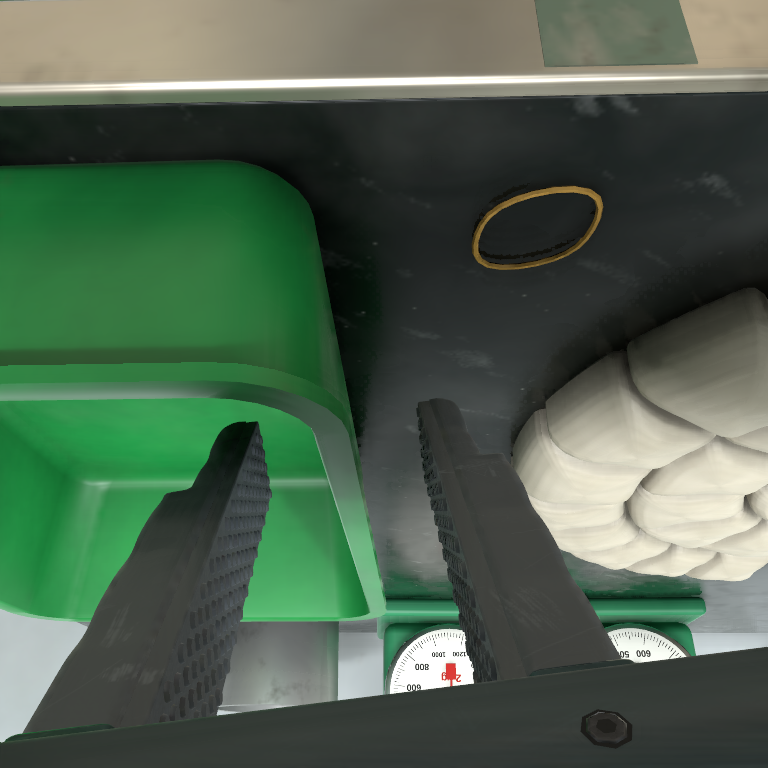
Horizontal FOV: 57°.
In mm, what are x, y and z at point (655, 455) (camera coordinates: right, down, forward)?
(106, 28, 276)

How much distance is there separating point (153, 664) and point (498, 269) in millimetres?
161

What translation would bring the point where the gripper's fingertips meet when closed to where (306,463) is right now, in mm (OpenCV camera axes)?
(-28, 22, 154)

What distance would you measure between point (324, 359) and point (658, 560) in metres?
0.333

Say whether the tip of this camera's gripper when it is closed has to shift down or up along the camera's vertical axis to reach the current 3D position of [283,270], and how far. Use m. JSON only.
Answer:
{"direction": "up", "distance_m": 0.045}

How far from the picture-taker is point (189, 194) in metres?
0.172

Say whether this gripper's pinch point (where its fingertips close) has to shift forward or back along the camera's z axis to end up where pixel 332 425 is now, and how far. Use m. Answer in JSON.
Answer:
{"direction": "back", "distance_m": 0.056}

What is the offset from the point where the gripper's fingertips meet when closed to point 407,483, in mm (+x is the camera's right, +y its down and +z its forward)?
(25, 36, 187)

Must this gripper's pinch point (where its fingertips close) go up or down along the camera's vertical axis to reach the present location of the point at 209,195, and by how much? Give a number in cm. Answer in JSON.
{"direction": "up", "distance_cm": 6.5}

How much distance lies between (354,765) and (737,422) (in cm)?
22.3

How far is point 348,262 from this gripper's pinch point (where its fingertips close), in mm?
59

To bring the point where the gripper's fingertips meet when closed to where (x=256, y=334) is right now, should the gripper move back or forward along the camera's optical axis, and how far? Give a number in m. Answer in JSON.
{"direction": "back", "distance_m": 0.059}

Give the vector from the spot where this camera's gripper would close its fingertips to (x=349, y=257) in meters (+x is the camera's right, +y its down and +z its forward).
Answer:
(0.001, -0.058, 0.013)

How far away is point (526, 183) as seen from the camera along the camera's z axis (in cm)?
19.2

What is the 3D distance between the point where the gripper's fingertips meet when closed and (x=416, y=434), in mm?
132

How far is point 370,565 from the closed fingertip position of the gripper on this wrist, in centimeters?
6.8

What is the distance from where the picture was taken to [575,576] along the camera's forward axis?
581mm

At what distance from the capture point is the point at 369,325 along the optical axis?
254mm

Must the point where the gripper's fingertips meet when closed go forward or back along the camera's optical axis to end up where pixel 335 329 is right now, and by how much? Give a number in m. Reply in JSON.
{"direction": "forward", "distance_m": 0.049}

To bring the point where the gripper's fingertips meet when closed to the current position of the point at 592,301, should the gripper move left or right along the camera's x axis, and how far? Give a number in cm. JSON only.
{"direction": "right", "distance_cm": 8.3}
